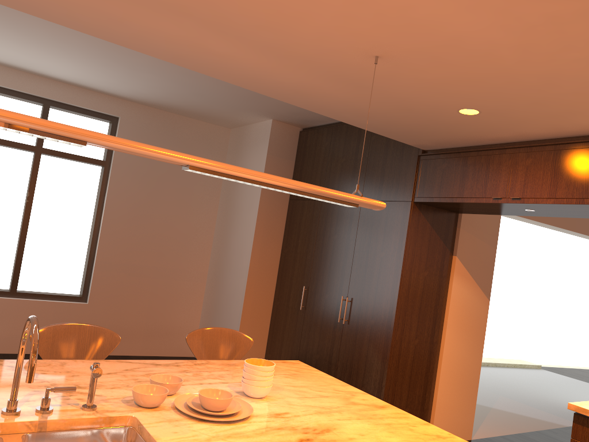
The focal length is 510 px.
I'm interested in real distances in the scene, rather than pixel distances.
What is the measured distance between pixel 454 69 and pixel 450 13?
1.94ft

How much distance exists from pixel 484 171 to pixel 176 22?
2.51 metres

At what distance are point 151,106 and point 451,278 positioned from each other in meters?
3.97

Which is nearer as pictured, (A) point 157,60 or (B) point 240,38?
(B) point 240,38

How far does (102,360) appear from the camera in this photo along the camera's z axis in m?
2.44

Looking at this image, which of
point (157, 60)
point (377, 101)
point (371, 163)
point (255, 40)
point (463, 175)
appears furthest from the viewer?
point (371, 163)

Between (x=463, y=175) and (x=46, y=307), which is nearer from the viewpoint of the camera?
(x=463, y=175)

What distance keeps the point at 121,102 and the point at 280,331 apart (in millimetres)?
3241

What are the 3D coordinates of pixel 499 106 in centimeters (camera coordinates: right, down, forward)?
(121, -67, 301)

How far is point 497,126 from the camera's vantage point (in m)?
3.42

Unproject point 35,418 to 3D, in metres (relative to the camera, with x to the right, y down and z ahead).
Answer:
(-0.84, 0.64, 1.65)

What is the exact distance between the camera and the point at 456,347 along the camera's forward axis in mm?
4778

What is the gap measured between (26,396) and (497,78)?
2.53 m

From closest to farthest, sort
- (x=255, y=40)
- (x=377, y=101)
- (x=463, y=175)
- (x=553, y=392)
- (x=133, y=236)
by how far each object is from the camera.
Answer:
(x=255, y=40)
(x=377, y=101)
(x=463, y=175)
(x=133, y=236)
(x=553, y=392)

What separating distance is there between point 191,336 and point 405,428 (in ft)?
4.38

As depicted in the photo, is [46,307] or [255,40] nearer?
[255,40]

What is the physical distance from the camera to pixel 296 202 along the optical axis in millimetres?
5879

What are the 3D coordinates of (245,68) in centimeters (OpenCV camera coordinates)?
(-29, -90, 303)

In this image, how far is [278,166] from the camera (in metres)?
5.92

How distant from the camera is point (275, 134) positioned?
5.88 meters

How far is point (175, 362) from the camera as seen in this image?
260cm

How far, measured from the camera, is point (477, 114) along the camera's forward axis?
10.5ft

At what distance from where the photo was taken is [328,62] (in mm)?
2725
